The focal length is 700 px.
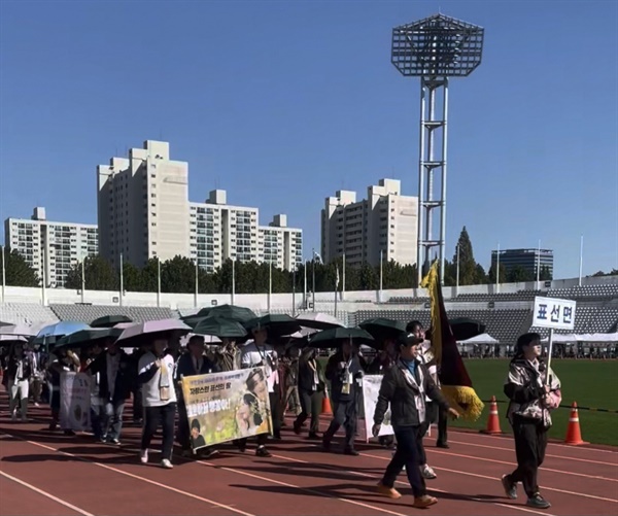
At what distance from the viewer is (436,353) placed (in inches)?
409

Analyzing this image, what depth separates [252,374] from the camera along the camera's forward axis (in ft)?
35.1

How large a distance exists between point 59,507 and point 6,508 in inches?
21.6

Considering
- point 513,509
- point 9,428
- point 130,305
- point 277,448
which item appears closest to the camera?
point 513,509

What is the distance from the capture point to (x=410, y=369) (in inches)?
318

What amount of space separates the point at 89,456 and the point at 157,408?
1.87m

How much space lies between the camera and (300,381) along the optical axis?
517 inches

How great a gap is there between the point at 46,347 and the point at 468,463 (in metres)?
11.7

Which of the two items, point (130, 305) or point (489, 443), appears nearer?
point (489, 443)

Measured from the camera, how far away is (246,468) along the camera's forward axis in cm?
992

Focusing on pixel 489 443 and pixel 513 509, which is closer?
pixel 513 509

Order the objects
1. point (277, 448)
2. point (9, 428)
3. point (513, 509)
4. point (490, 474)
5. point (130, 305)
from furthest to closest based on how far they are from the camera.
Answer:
point (130, 305) → point (9, 428) → point (277, 448) → point (490, 474) → point (513, 509)

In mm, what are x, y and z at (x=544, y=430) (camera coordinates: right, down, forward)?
(2616, 1912, 7793)

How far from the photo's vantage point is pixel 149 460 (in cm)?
1032

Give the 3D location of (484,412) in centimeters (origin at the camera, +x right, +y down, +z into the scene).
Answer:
(470, 413, 1875)

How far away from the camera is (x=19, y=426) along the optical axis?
1452 cm

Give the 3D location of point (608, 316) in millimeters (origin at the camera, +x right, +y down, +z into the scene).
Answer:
(27528, 5401, 64500)

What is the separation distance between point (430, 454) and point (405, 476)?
78.4 inches

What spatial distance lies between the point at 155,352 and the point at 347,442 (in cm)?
345

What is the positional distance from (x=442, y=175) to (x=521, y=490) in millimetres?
64754

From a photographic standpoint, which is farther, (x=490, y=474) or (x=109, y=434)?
(x=109, y=434)

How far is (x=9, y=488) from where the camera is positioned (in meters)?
8.58

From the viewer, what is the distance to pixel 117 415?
39.7 ft
